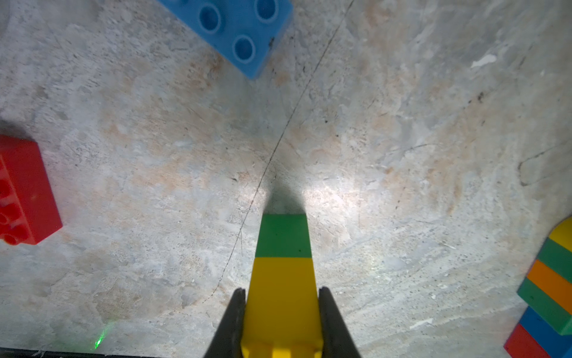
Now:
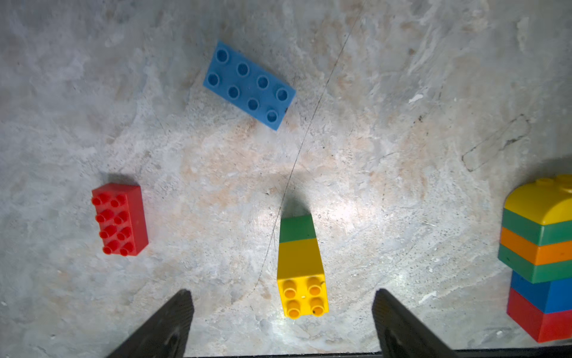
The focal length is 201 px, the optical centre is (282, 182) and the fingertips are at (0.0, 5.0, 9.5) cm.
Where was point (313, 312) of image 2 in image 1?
out of view
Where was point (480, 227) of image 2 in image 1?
[509, 256]
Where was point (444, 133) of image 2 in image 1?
[508, 125]
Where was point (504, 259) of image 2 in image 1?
[526, 296]
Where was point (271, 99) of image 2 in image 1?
[246, 13]
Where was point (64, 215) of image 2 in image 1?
out of view
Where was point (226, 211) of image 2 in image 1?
[174, 196]
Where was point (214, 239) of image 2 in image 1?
[157, 231]
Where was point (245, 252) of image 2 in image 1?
[201, 252]
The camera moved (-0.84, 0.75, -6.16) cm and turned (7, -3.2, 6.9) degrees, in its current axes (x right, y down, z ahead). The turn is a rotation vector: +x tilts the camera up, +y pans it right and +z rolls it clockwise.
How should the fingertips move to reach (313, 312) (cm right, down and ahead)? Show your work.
In image 1: out of view, so can't triangulate
Depth ≈ 13.5 cm
Right of the camera ≈ 2.1 cm
Down from the camera ≈ 8.2 cm
From the fingertips = (right, down, depth) − fingertips = (2.1, 8.2, 13.5) − (0.0, 5.0, 9.5) = (2.1, 3.2, 4.0) cm
Between the fingers? no
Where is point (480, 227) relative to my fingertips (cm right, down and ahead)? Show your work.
In image 1: (509, 256)
Lens distortion: small
With the camera's turn undone = (509, 256) rotated by (-7, 3.2, -6.9) degrees = (559, 259)
Parallax in x = 559 − 480 = 79 px
Pixels from centre = 559 − 282 = 277 px
Depth = (focal length × move right − pixels from centre × move ahead) ÷ parallax = (201 × (-0.84) − 277 × (-6.16)) ÷ 79 = (-168.84 − (-1706.32)) ÷ 79 = 1537.48 ÷ 79 = 19.5 cm
Right of the camera ≈ 19.3 cm
Down from the camera ≈ 4.0 cm
From the fingertips = (right, down, depth) − fingertips = (19.3, 4.0, 19.5) − (0.0, 5.0, 9.5) = (19.3, -1.0, 10.0) cm
Between the fingers? no
